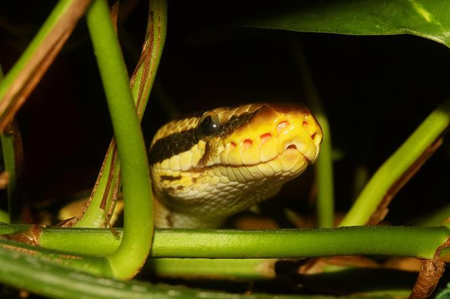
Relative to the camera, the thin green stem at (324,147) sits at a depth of 0.208 meters.
